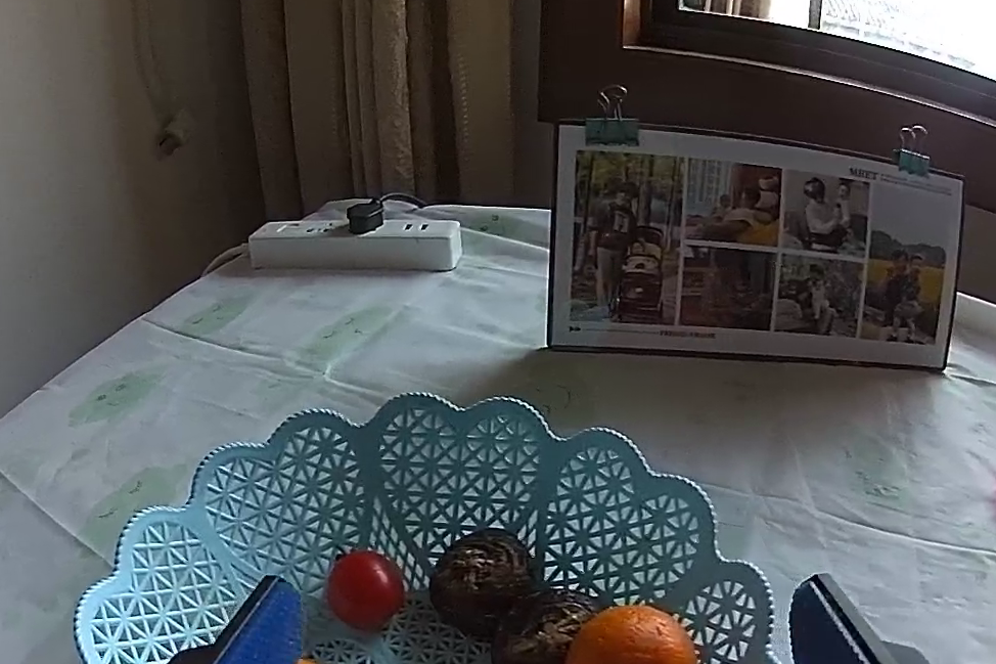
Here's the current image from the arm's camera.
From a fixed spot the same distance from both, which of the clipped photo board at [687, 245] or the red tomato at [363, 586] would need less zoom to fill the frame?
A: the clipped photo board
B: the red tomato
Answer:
A: the clipped photo board
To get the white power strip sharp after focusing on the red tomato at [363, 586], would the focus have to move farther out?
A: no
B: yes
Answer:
B: yes
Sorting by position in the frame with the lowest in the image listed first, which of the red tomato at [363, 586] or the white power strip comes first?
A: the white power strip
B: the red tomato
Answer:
B: the red tomato
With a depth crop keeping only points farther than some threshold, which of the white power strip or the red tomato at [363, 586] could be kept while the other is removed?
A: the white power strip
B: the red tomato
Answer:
A: the white power strip
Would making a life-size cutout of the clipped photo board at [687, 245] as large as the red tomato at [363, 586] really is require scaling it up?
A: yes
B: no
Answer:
B: no
